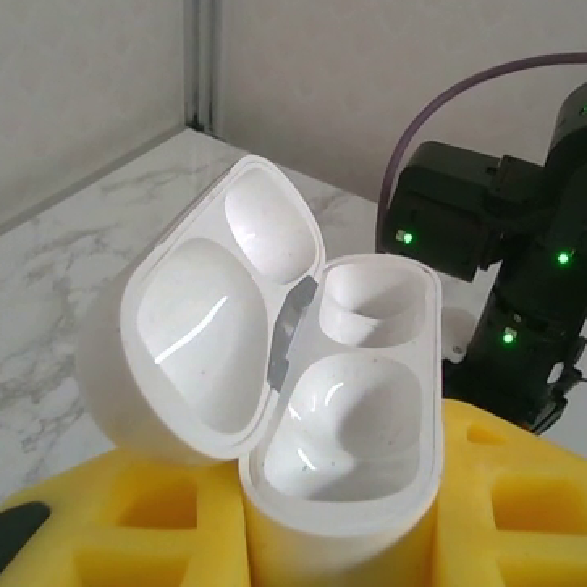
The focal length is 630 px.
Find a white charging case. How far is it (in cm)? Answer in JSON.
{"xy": [282, 361], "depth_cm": 8.0}
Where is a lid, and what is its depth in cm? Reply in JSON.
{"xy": [185, 343], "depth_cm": 6.8}
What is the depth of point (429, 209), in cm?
35.3
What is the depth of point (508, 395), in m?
0.374
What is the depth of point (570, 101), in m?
0.334
